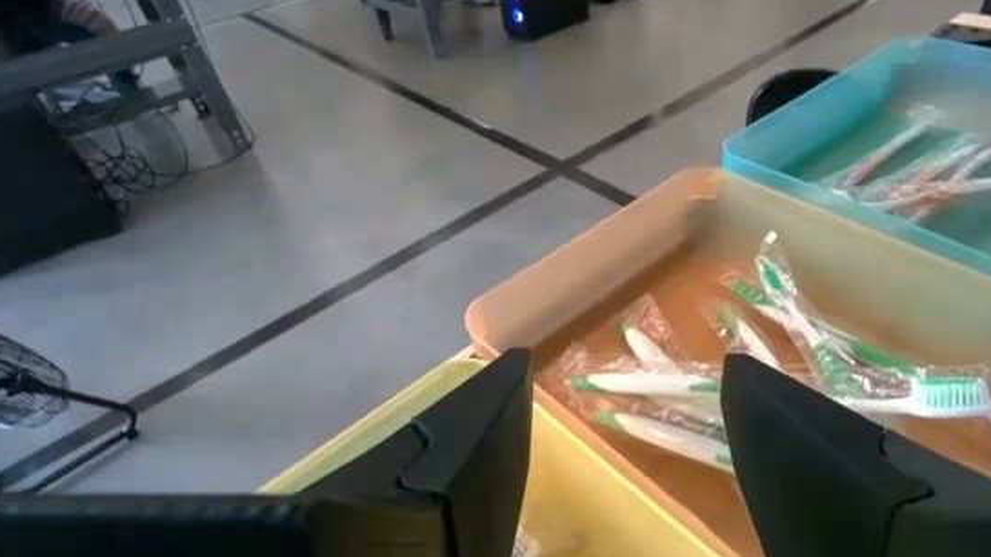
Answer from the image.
Q1. To get to the toothbrush at pixel [666, 435], does the yellow plastic bin at pixel [620, 556] need to travel up or down in the frame?
A) down B) up
A1. B)

Q2. For the gripper to distance itself from the toothbrush at pixel [666, 435], does it need to move left or right?
A) right B) left
A2. B)

Q3. do the fingertips overshoot the yellow plastic bin at pixel [620, 556] when the gripper goes 60 millimeters forward?
A) No B) Yes
A3. A)

Q4. Would 250 millimeters of travel straight ahead put the fingertips short of the toothbrush at pixel [666, 435]?
A) No B) Yes
A4. A)

